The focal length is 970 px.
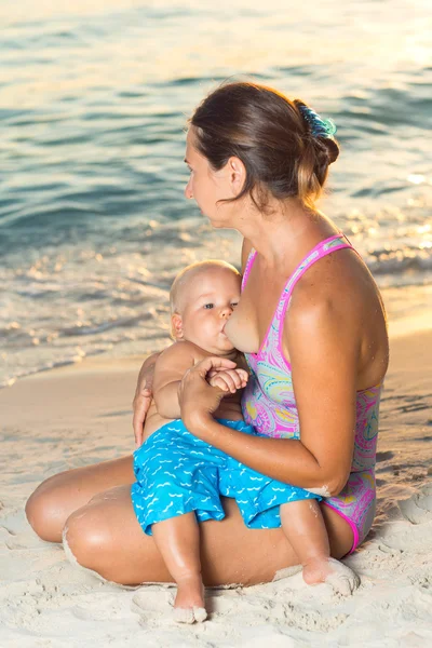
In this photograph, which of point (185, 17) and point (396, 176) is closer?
point (396, 176)

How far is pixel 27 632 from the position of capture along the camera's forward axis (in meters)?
2.65

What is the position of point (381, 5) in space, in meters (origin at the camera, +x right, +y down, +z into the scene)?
(2.91, -5.57, 17.03)

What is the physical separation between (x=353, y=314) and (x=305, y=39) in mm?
12501

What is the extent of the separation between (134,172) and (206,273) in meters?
6.09

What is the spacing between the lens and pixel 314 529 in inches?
111

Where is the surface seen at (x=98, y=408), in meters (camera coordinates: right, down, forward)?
(-0.56, 0.40, 4.63)

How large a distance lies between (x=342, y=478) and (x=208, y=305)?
33.6 inches

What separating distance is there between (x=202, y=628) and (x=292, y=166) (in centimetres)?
129

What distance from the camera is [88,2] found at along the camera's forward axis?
16188mm

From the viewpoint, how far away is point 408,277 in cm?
657

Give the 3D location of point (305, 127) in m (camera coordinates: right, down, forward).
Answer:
(0.25, -0.56, 2.77)

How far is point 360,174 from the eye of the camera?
29.4 ft

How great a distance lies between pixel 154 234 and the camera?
25.6 feet

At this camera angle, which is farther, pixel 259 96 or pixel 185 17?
pixel 185 17

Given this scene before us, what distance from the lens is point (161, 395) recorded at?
3158mm

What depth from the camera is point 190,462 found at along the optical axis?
287 centimetres

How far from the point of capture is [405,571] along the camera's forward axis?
113 inches

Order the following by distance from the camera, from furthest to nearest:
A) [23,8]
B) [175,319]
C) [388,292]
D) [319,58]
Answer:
[23,8] → [319,58] → [388,292] → [175,319]

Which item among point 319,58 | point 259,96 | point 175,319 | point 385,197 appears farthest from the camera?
point 319,58

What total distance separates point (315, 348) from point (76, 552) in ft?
3.29

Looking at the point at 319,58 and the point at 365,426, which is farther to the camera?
the point at 319,58

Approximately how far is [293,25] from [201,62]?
3365 millimetres
